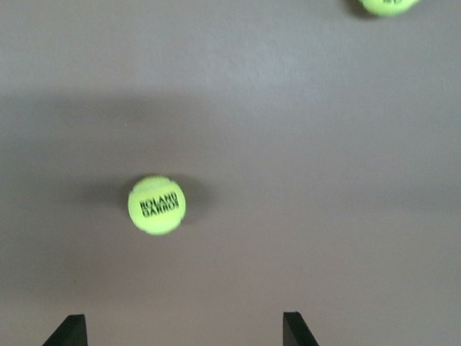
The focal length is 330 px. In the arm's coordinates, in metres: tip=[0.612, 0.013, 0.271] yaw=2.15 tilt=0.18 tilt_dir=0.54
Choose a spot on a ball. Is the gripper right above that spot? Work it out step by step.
Ball: pixel (156, 199)
Where the gripper would land: (197, 180)
Offset right in the image ~ -0.043 m
Offset up in the image ~ -0.006 m
Image right, in the arm's axes = (cos(yaw), sin(yaw)) = (cos(2.15), sin(2.15)) = (-0.547, 0.837)
Image up, in the arm's axes = (-sin(yaw), cos(yaw)) = (-0.837, -0.547)
Move = offset right * image right + offset up * image up = -0.043 * (-0.547, 0.837) + (-0.006) * (-0.837, -0.547) = (0.029, -0.033) m
New position = tip + move = (0.612, 0.013) + (0.029, -0.033) = (0.641, -0.020) m
Distance to move = sqrt(0.029**2 + (-0.033)**2) = 0.044 m
Lined up (within 0.02 m)? 0.044 >= 0.02, so no
